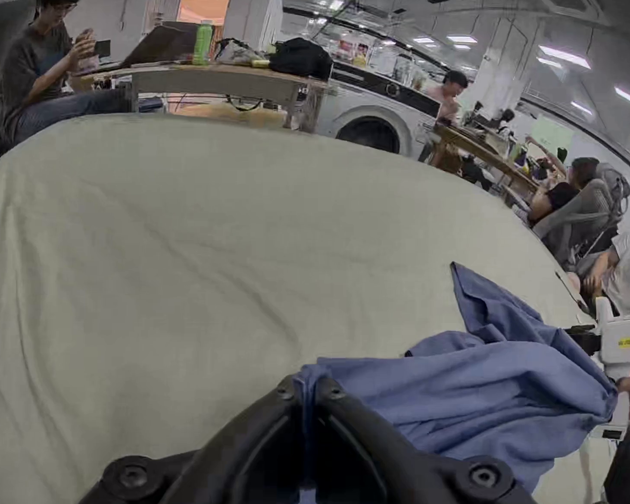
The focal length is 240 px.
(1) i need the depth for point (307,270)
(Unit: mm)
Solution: 263 mm.
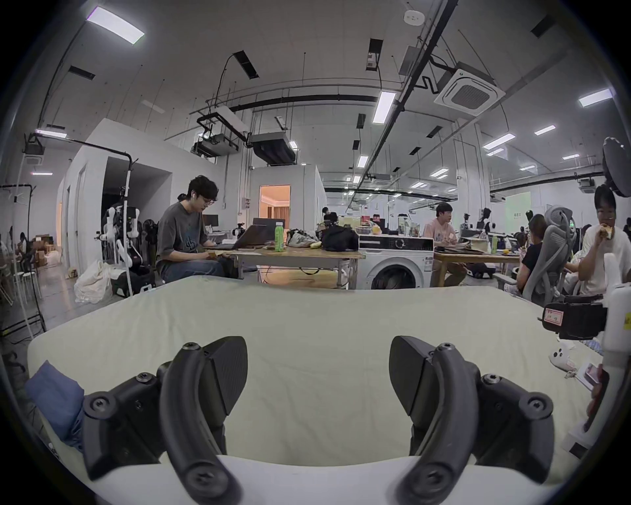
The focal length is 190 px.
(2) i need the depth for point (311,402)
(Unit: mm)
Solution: 263 mm.
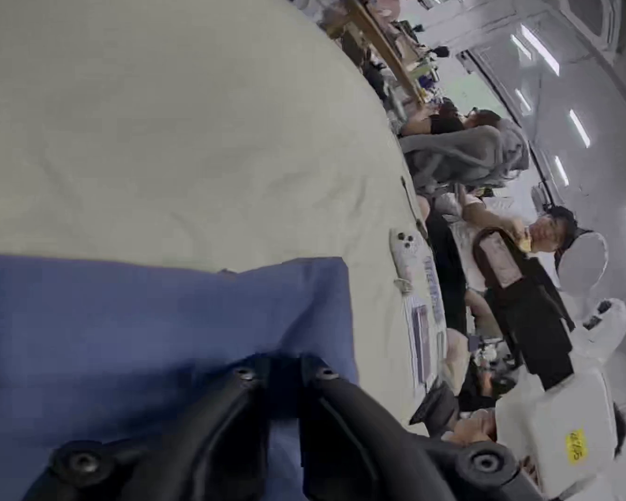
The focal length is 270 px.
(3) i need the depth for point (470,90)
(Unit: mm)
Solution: 3927 mm.
